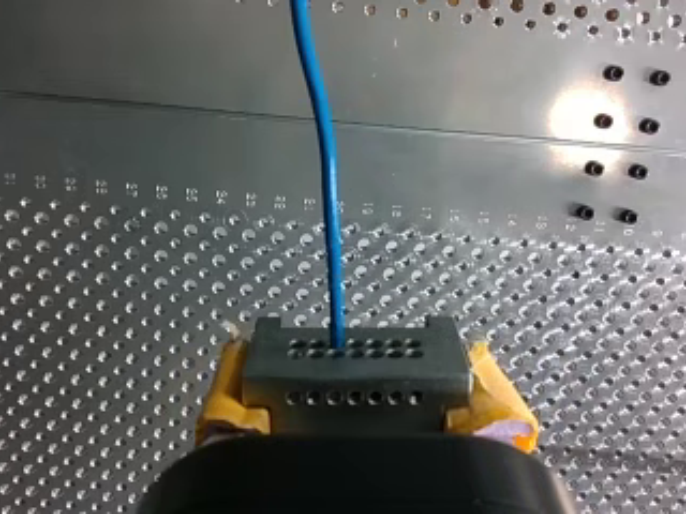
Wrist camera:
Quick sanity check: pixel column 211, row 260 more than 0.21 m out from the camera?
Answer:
yes
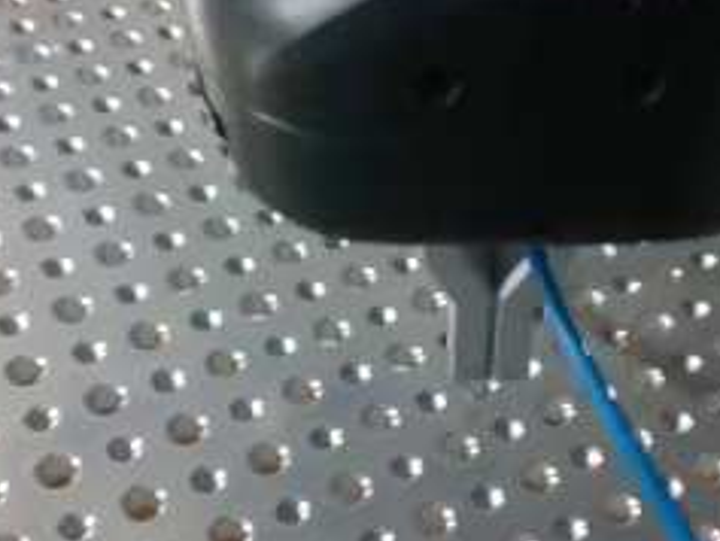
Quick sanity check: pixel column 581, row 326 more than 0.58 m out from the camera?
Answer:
no
